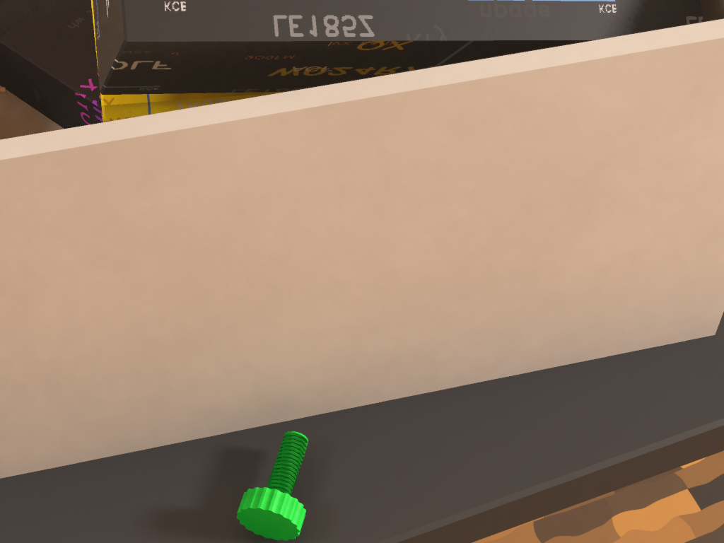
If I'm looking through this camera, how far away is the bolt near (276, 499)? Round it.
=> 45 cm
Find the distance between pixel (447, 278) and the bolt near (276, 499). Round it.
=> 10 cm
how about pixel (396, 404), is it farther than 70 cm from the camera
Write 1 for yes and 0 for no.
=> 0
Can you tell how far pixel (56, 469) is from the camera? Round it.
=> 49 cm
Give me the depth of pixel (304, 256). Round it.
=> 42 cm
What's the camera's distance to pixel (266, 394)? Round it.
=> 48 cm
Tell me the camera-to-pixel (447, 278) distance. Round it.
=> 45 cm
